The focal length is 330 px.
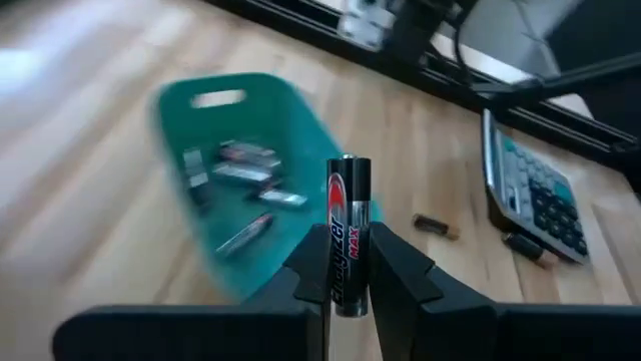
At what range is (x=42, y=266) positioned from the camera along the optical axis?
181 mm

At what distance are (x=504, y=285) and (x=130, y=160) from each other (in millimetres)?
315

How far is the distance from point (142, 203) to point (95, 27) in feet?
0.66

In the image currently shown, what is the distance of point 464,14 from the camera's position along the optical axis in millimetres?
342

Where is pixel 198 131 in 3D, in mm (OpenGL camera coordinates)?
(-94, 39, -244)

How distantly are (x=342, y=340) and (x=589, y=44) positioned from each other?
3.26 meters

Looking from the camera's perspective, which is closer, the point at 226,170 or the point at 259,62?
the point at 226,170

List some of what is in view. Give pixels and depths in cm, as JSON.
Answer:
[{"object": "held battery", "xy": [349, 236], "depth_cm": 9.5}, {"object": "teal tray", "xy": [240, 181], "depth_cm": 24.5}]

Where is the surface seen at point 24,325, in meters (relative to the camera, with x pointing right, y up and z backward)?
(-0.152, -0.072, -0.164)

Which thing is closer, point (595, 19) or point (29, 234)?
point (29, 234)

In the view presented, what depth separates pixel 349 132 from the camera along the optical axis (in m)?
0.33

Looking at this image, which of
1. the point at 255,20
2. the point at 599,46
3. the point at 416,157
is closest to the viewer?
the point at 416,157

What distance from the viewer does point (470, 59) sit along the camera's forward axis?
0.51 meters

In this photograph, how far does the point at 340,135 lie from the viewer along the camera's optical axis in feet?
1.05

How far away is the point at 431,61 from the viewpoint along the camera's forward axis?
1.361 ft

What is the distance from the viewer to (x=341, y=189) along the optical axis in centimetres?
9.5

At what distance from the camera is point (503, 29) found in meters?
3.30

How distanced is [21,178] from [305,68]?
270 millimetres
